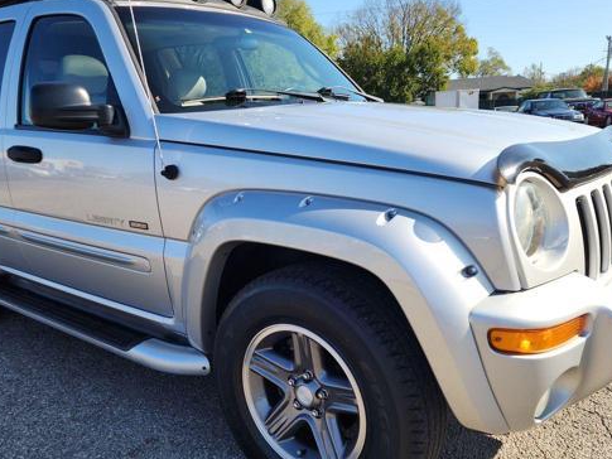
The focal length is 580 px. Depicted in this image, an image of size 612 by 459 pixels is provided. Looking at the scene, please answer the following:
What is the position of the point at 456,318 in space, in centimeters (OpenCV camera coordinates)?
(42, 25, 167)

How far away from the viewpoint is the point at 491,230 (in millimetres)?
1700

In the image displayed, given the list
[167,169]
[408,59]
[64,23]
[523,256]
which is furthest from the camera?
[408,59]

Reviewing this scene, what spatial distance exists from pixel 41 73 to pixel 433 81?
39900mm

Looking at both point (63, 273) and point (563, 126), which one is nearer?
point (563, 126)

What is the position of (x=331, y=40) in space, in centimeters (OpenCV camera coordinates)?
(197, -1490, 4652)

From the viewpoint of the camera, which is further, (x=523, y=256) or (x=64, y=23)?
(x=64, y=23)

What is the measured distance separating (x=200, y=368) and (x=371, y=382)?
30.8 inches

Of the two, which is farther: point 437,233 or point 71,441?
point 71,441

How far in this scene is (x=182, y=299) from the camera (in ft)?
7.83

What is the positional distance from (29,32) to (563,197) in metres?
2.71

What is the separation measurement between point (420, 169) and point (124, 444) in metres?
1.81

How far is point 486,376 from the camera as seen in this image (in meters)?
1.71

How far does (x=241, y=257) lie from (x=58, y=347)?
1.92 metres

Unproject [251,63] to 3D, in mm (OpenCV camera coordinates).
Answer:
(-284, -865, 3054)

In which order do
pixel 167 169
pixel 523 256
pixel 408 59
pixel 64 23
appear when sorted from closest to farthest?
pixel 523 256
pixel 167 169
pixel 64 23
pixel 408 59

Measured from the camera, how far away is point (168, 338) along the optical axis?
8.47 ft

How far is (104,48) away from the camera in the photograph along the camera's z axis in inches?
102

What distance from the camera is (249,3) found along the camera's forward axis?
12.4 feet

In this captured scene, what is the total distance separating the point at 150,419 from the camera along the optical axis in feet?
9.09

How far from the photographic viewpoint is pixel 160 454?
8.19 feet

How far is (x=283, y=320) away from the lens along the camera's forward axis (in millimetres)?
2014

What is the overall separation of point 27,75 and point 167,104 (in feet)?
3.61
